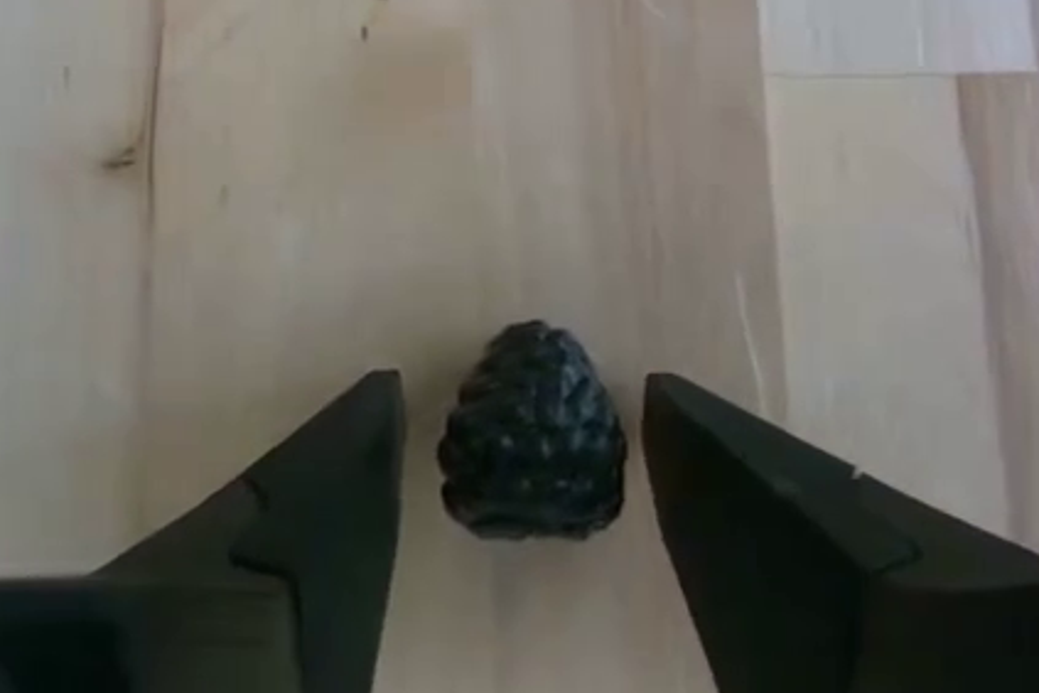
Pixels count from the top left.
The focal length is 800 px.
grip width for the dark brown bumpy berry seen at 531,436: 0.022m.
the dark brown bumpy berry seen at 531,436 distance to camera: 0.096m.
